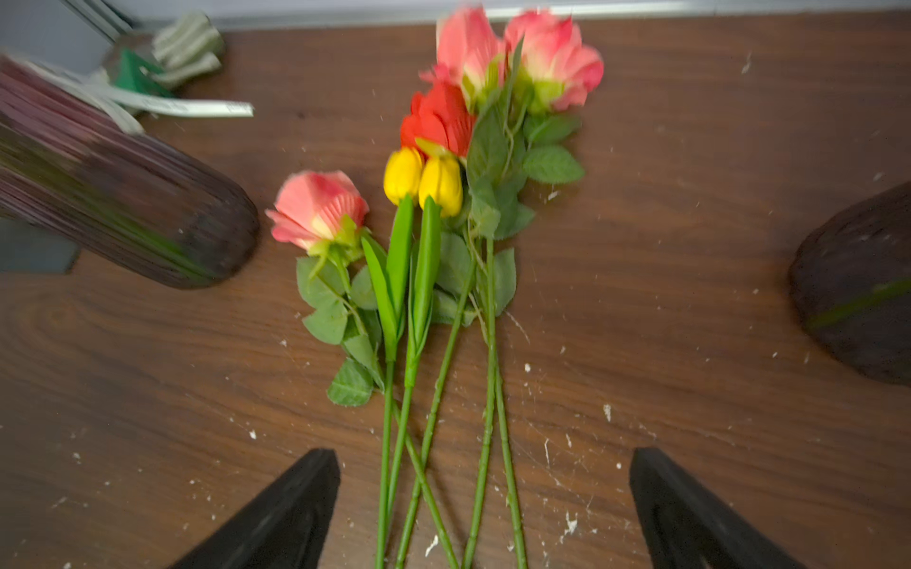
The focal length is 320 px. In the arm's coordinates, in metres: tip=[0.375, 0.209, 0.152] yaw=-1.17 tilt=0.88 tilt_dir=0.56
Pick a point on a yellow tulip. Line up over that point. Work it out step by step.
Yellow tulip: pixel (441, 178)
Where the gripper would land: (502, 447)
Gap right in the image ≈ -0.036 m
Gap up in the image ≈ 0.177 m
Image right, in the arm's axes = (cos(yaw), sin(yaw)) = (cos(-1.17), sin(-1.17)) = (0.390, -0.921)
Image up, in the arm's axes = (-sin(yaw), cos(yaw)) = (0.921, 0.390)
Move = gap right * image right + gap up * image up = -0.036 * (0.390, -0.921) + 0.177 * (0.921, 0.390) = (0.149, 0.102) m
Target = tip + move = (0.375, 0.209) + (0.149, 0.102) = (0.524, 0.311) m
Length of the move = sqrt(0.149^2 + 0.102^2) = 0.181 m
Already lined up (within 0.02 m)? 0.181 >= 0.02, so no
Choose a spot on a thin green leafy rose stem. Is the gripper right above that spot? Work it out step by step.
Thin green leafy rose stem: pixel (463, 299)
Where the gripper would land: (502, 447)
Gap right in the image ≈ -0.024 m
Gap up in the image ≈ 0.096 m
Image right, in the arm's axes = (cos(yaw), sin(yaw)) = (cos(-1.17), sin(-1.17)) = (0.390, -0.921)
Image up, in the arm's axes = (-sin(yaw), cos(yaw)) = (0.921, 0.390)
Move = gap right * image right + gap up * image up = -0.024 * (0.390, -0.921) + 0.096 * (0.921, 0.390) = (0.079, 0.060) m
Target = tip + move = (0.375, 0.209) + (0.079, 0.060) = (0.454, 0.269) m
Length of the move = sqrt(0.079^2 + 0.060^2) = 0.099 m
Lined up (within 0.02 m)? 0.099 >= 0.02, so no
